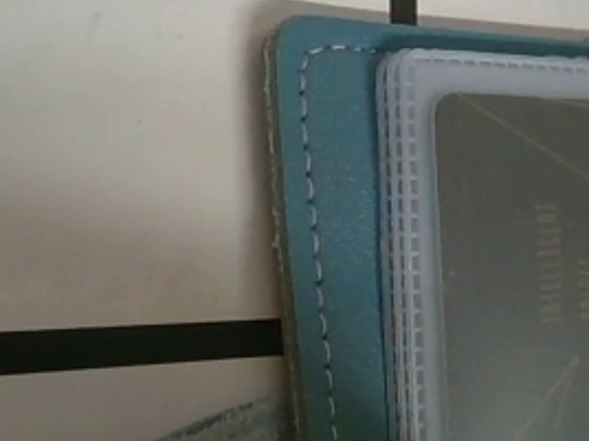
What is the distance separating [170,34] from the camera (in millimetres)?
93

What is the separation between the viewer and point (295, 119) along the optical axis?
9.4 cm

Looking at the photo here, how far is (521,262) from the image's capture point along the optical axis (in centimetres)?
10.2

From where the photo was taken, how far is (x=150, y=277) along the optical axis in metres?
0.091

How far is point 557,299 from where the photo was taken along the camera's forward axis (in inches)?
4.08

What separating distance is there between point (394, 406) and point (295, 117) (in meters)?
0.033

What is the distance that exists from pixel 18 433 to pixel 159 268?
0.020m

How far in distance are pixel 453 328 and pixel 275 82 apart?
0.034 meters

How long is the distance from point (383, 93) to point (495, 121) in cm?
1.5

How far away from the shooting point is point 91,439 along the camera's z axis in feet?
0.288

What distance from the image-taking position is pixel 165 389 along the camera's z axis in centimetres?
9.1

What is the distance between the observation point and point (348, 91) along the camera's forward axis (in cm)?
9.6

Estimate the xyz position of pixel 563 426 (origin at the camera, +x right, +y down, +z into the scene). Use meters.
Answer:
(0.033, 0.025, 0.103)

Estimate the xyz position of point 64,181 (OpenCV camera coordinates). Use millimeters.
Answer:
(-22, -4, 88)

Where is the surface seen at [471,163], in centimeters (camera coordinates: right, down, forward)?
(2.1, -0.7, 10.0)

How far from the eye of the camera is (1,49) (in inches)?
3.40

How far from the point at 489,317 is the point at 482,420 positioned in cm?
1.2

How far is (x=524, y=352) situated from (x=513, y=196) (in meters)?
0.019
